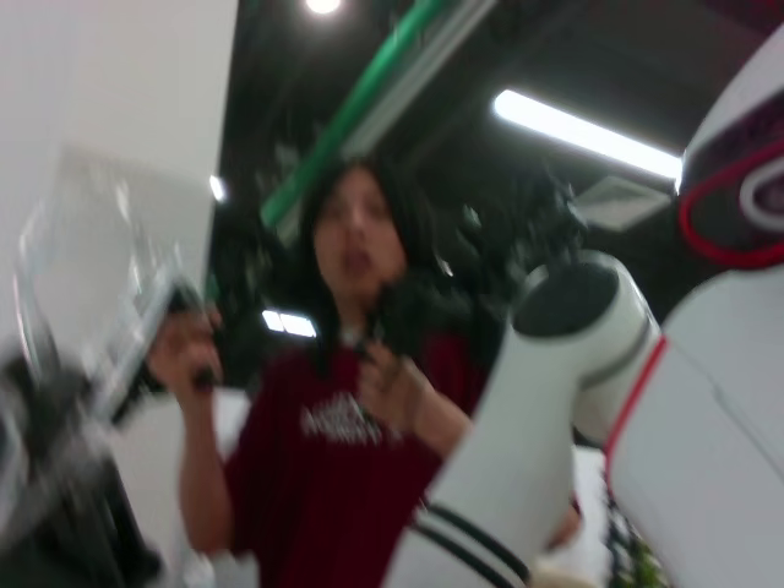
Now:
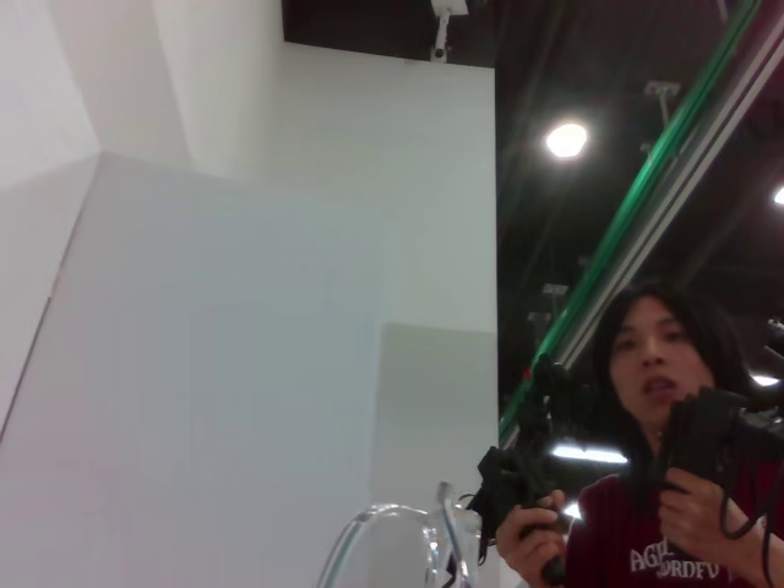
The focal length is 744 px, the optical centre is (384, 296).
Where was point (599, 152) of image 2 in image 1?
[350, 15]
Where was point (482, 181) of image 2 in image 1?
[221, 15]
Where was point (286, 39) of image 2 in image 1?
out of view
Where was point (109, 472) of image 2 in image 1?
out of view
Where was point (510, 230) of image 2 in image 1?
[249, 80]
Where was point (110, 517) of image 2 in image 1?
out of view
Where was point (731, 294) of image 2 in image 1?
[443, 183]
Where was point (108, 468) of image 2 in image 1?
out of view
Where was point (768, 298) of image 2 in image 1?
[473, 191]
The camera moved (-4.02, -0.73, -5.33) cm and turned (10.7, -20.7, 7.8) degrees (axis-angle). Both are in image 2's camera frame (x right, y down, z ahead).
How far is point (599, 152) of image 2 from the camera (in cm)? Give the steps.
Same point in image 1: (350, 15)
Lens distortion: small
Without the rotation = (350, 15) rotated by (-10.7, 20.7, -7.8) degrees = (592, 146)
Parallax in x = 592 - 599 = -7 px, too small to triangulate
Depth ≈ 427.2 cm
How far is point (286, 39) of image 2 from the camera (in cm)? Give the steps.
Same point in image 1: out of view, so can't triangulate
Depth ≈ 276.7 cm
